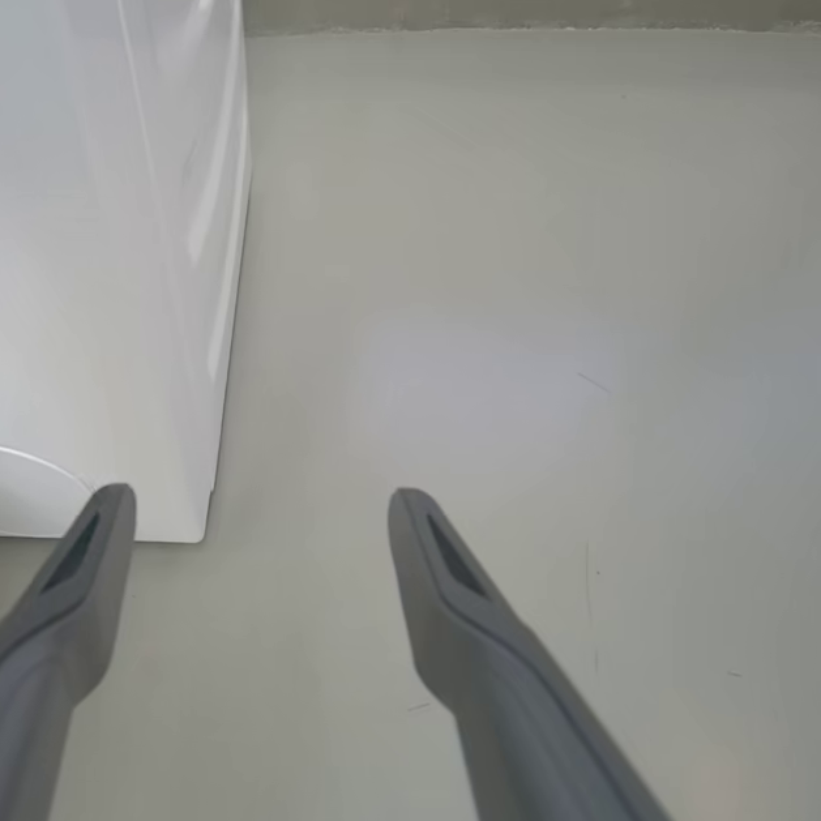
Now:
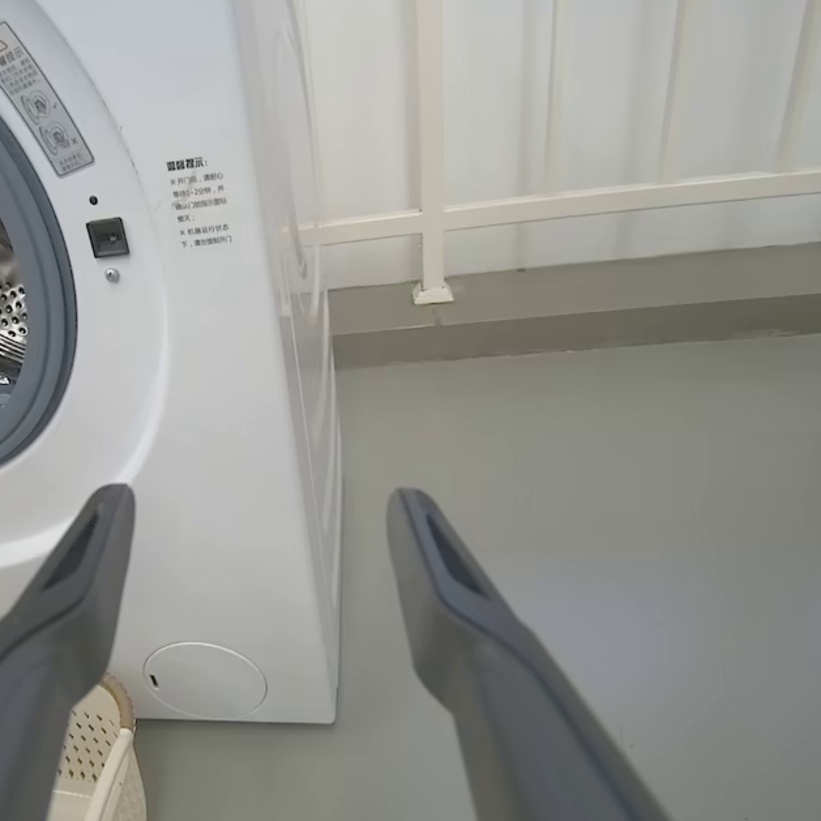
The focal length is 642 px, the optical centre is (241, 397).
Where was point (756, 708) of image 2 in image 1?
[777, 522]
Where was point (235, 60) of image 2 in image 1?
out of view
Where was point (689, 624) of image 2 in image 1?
[698, 404]
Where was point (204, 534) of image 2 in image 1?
out of view
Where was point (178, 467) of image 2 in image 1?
out of view
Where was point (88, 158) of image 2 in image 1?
out of view
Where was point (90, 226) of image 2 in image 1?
out of view
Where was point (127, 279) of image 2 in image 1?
out of view
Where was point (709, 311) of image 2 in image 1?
out of view
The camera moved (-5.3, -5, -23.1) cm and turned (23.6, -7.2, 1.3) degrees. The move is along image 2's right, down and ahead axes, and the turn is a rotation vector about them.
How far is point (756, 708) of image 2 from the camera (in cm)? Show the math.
Match in image 1: (777, 522)
Lens distortion: too large to triangulate
Depth ≈ 50.4 cm
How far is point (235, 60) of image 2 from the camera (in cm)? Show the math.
Match in image 1: out of view, so can't triangulate
Depth ≈ 30.5 cm
